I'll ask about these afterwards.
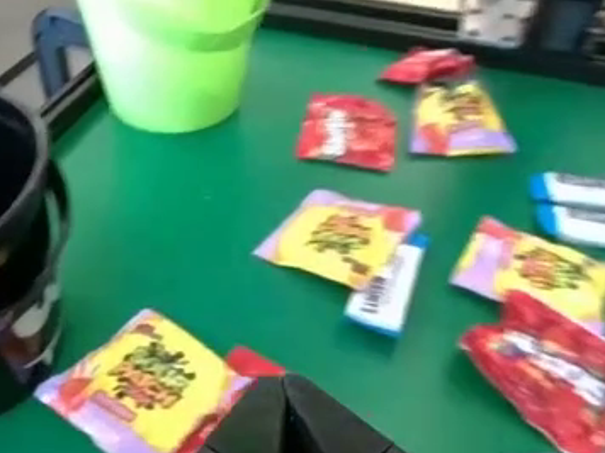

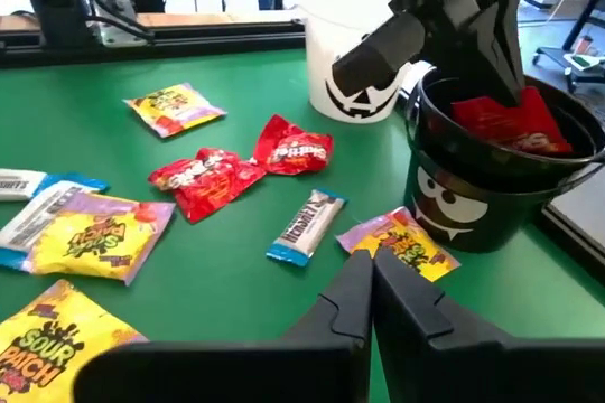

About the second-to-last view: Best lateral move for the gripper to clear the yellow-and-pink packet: right.
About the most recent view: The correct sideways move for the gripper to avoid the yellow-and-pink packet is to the left.
